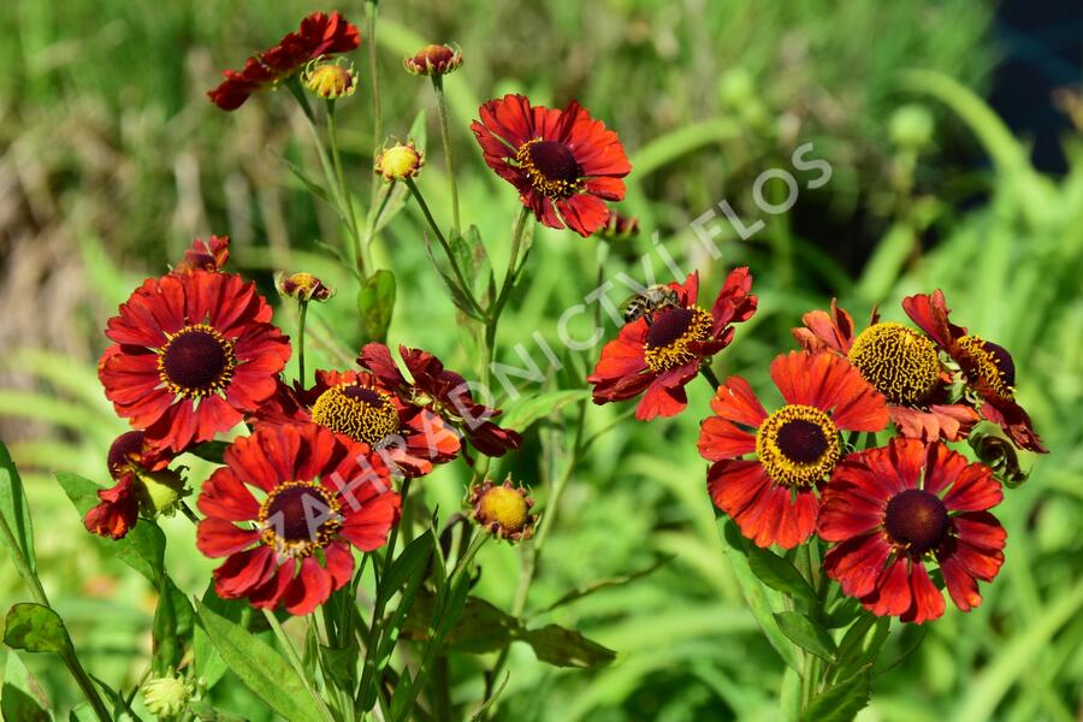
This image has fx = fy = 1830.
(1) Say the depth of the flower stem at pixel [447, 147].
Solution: 0.483 meters
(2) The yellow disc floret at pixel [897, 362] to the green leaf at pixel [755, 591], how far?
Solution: 0.072 meters
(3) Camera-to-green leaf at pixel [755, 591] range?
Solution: 0.466 meters
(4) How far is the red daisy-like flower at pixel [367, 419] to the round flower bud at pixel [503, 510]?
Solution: 0.040 meters
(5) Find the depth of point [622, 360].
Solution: 0.469 meters
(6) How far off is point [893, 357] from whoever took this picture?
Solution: 0.439 meters
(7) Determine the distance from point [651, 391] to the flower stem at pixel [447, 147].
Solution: 0.087 meters
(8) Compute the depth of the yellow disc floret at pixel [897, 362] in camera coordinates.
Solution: 0.437 meters
